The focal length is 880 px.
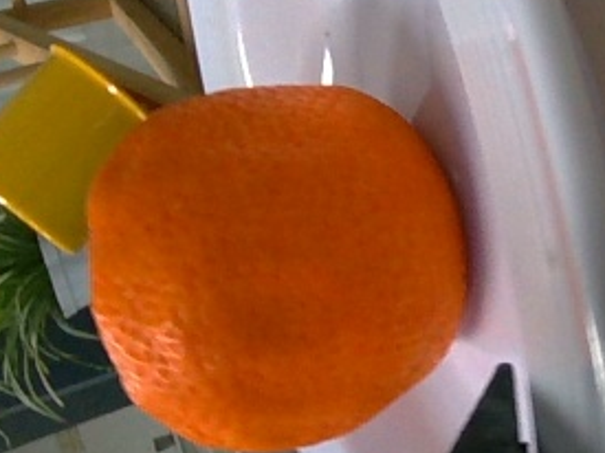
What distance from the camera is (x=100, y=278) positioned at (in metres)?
0.15

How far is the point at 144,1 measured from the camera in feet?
1.74

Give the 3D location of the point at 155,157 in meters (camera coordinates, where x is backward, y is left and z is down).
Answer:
(-0.153, 0.024, -0.012)

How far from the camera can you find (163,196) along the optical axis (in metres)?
0.15

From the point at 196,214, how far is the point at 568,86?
9.3 cm

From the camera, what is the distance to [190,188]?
148 millimetres

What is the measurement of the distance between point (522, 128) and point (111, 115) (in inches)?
13.17

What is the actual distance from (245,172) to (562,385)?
0.280 feet

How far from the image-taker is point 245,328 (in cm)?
14.3

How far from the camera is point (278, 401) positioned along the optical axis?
147mm

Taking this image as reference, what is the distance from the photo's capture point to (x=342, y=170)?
0.15 m

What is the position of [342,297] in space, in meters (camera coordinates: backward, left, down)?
(-0.146, -0.007, 0.012)

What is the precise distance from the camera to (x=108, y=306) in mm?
153

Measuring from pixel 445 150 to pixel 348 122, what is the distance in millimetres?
19

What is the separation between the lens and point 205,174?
14.9 centimetres

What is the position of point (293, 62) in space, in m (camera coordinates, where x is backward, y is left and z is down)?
(-0.221, 0.002, -0.041)
